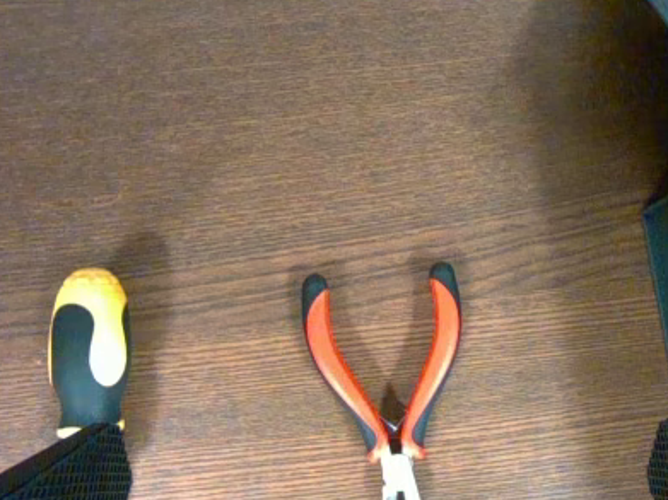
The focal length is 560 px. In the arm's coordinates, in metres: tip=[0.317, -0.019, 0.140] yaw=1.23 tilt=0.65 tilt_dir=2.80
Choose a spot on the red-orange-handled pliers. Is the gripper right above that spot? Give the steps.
Red-orange-handled pliers: pixel (393, 441)
Spot straight below the gripper: (387, 399)
Offset right in the image ≈ 0.003 m
Offset up in the image ≈ -0.016 m
Image right, in the arm's axes = (cos(yaw), sin(yaw)) = (cos(1.23), sin(1.23)) = (0.334, 0.942)
Image up, in the arm's axes = (-sin(yaw), cos(yaw)) = (-0.942, 0.334)
Move = offset right × image right + offset up × image up = 0.003 × (0.334, 0.942) + (-0.016) × (-0.942, 0.334) = (0.016, -0.003) m
New position = tip + move = (0.317, -0.019) + (0.016, -0.003) = (0.333, -0.022) m
Length of the move = √(0.016² + (-0.003)²) = 0.016 m
Lined up (within 0.02 m)? 0.016 < 0.02, so yes
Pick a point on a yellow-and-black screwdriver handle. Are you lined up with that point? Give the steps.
Yellow-and-black screwdriver handle: pixel (89, 323)
Spot straight below the gripper: (387, 399)
Offset right in the image ≈ -0.116 m
Offset up in the image ≈ 0.029 m
Image right, in the arm's axes = (cos(yaw), sin(yaw)) = (cos(1.23), sin(1.23)) = (0.334, 0.942)
Image up, in the arm's axes = (-sin(yaw), cos(yaw)) = (-0.942, 0.334)
Move = offset right × image right + offset up × image up = -0.116 × (0.334, 0.942) + 0.029 × (-0.942, 0.334) = (-0.066, -0.100) m
New position = tip + move = (0.317, -0.019) + (-0.066, -0.100) = (0.251, -0.119) m
Length of the move = √((-0.066)² + (-0.100)²) = 0.120 m
Lined up (within 0.02 m)? 0.120 ≥ 0.02, so no
